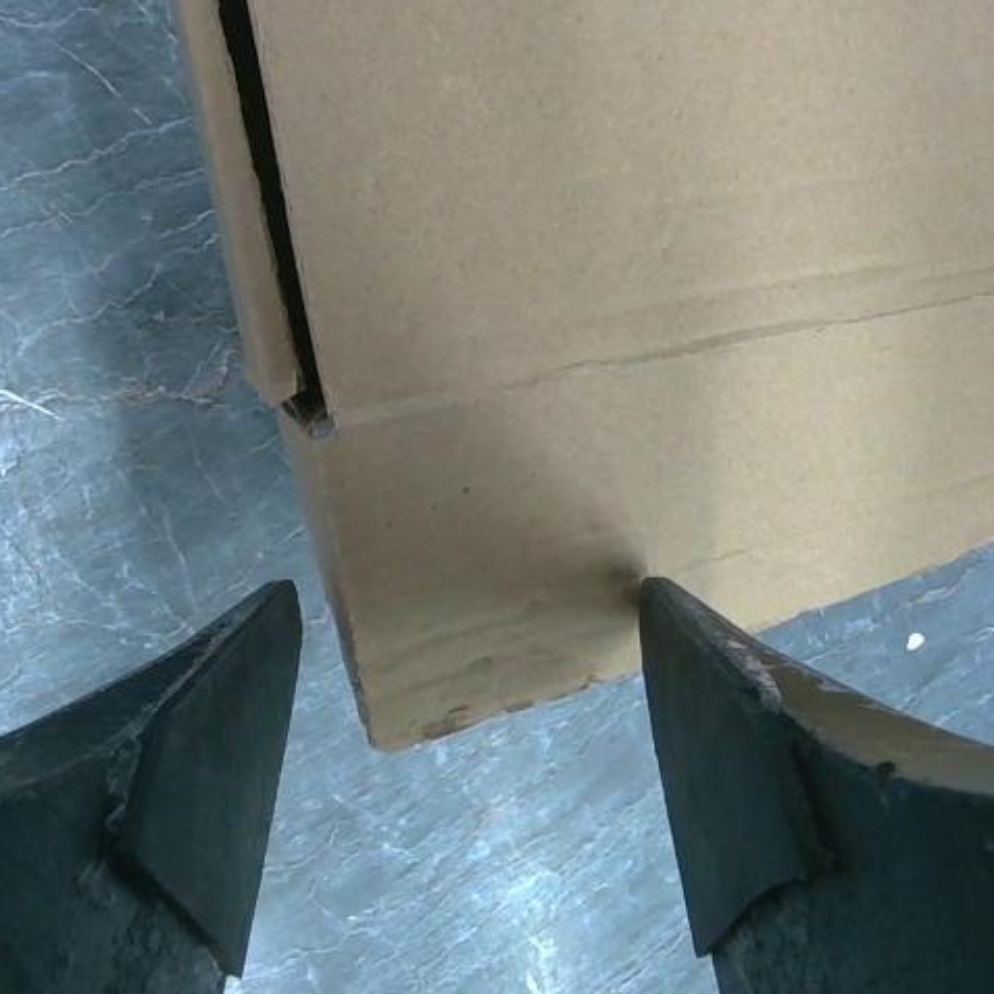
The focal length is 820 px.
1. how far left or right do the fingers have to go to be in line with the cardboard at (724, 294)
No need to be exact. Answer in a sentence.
Centering the tool tip on the cardboard at (724, 294) calls for a sideways translation of 45 mm right.
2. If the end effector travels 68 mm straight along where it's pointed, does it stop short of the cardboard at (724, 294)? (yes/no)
no
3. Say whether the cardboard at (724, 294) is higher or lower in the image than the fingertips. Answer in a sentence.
The cardboard at (724, 294) is higher in the image.
